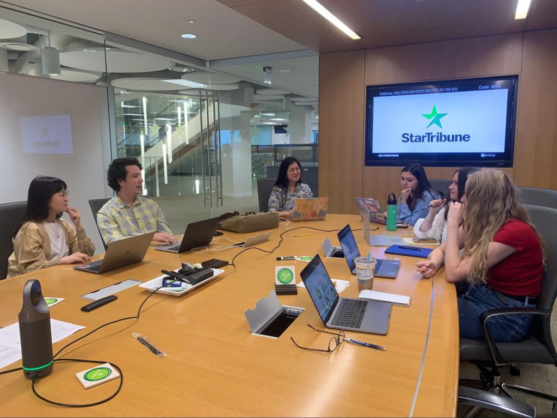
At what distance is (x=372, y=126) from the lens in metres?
4.92

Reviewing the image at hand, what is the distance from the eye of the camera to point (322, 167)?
5.28m

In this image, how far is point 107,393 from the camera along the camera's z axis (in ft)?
3.49

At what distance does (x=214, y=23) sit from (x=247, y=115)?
2598mm

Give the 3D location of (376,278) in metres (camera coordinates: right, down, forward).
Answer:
(0.48, 0.34, 1.99)

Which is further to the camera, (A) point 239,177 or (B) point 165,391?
(A) point 239,177

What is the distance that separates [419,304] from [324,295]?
1.48 feet

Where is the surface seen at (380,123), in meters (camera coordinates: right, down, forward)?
(1.23, -1.03, 4.88)

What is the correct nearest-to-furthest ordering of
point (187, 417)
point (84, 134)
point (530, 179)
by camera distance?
point (187, 417)
point (530, 179)
point (84, 134)

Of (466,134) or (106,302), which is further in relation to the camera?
(466,134)

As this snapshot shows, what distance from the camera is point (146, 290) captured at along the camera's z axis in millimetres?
1833

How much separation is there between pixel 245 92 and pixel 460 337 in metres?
5.92

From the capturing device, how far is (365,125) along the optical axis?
4.93m

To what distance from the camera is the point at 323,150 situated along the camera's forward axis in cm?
524

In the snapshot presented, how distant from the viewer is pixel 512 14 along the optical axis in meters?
3.56

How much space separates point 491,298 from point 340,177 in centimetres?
331

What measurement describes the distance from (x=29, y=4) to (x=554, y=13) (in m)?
4.82

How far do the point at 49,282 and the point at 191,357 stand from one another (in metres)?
1.12

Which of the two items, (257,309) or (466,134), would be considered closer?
(257,309)

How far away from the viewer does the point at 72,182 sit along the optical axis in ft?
16.1

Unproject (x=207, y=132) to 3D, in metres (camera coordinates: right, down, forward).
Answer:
(-1.13, -1.22, 6.44)

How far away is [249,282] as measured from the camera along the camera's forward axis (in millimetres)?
1965

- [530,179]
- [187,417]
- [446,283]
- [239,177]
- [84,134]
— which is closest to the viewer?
[187,417]
